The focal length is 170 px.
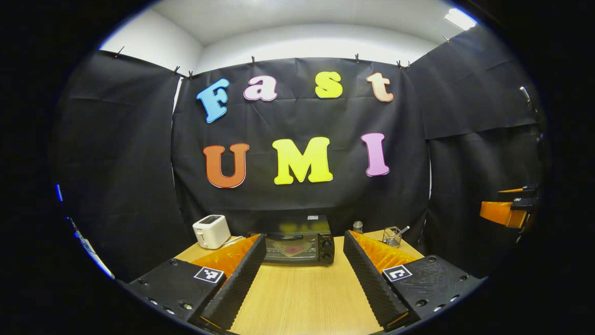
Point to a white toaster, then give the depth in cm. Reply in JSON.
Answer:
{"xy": [211, 231], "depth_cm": 65.8}

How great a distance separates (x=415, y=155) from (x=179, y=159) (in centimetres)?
157.2

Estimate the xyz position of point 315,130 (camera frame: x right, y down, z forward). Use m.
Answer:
(0.109, -0.257, 0.976)

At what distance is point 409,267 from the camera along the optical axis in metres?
0.059

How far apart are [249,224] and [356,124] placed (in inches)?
37.75

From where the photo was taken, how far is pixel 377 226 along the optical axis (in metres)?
0.921

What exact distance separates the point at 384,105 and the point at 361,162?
0.501m

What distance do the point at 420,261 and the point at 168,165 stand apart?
1.132 meters

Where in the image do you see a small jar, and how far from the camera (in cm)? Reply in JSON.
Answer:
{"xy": [357, 227], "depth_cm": 60.6}

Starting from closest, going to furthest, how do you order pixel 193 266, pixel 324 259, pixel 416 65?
pixel 193 266, pixel 324 259, pixel 416 65

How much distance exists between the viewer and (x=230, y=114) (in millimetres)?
979

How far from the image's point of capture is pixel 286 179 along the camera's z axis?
37.75 inches

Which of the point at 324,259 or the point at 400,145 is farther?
the point at 400,145

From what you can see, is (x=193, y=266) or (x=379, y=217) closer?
(x=193, y=266)

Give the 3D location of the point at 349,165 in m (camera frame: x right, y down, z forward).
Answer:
(0.314, -0.010, 0.950)

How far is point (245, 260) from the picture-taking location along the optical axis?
9.4 cm

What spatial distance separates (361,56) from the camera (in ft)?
3.185

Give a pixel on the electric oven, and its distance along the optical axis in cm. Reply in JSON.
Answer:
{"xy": [298, 244], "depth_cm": 57.2}

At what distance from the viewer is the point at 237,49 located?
1008 millimetres

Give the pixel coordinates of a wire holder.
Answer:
(391, 236)

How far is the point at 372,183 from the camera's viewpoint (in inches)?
36.64
